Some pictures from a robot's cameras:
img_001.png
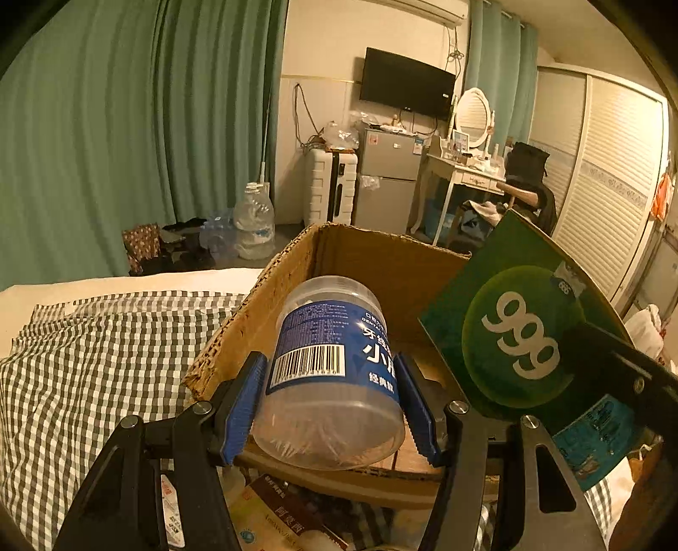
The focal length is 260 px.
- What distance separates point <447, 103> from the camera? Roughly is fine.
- ~1.61 m
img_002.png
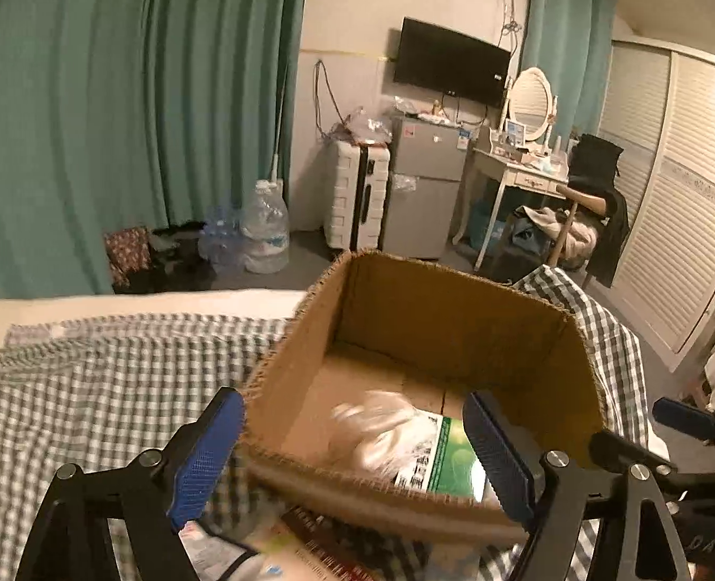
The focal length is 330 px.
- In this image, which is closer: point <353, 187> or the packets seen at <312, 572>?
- the packets seen at <312, 572>
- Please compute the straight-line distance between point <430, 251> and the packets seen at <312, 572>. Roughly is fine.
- ~1.87 m
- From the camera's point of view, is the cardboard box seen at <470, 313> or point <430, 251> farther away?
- point <430, 251>
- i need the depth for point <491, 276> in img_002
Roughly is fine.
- ~1.84 m
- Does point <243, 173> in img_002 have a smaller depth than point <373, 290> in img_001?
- no
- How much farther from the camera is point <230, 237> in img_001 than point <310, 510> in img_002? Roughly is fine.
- 1.23 m
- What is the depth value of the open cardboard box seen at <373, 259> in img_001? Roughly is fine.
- ~0.29 m
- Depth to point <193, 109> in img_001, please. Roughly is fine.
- ~1.40 m
